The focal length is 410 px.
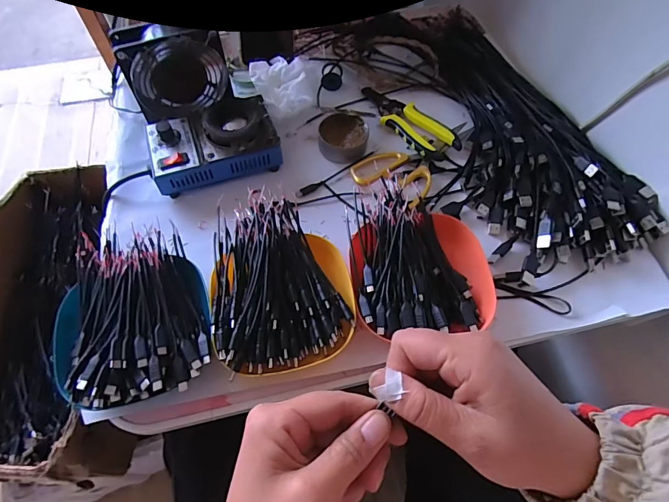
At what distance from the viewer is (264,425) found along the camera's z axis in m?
0.21

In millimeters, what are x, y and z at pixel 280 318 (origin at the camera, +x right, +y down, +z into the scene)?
(-50, 62, 375)

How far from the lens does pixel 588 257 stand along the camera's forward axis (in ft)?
1.44

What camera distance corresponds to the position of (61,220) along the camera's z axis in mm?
702

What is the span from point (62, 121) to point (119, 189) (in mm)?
1018

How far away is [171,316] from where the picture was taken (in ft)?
1.24

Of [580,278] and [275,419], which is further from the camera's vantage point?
[580,278]

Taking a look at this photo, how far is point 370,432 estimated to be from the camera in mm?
223

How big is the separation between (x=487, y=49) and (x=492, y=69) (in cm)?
5.1

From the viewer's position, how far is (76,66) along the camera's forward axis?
56.15 inches

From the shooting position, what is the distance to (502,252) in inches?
17.59

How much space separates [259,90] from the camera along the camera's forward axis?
53.5cm

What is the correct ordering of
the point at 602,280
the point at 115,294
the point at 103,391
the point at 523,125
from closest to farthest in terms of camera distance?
the point at 103,391
the point at 115,294
the point at 602,280
the point at 523,125

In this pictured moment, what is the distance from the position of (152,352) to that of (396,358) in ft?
0.75

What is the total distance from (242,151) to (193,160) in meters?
0.06

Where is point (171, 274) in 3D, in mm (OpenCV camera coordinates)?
(-161, 23, 402)

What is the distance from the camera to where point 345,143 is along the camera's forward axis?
524mm

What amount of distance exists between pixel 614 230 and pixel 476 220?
141 millimetres

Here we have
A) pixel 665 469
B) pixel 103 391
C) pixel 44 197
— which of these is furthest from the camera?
pixel 44 197

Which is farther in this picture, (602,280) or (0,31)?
(0,31)

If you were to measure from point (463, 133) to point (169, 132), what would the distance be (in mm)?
367

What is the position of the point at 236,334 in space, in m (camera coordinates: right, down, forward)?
(-0.087, 0.074, 0.362)

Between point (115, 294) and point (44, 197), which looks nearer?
point (115, 294)
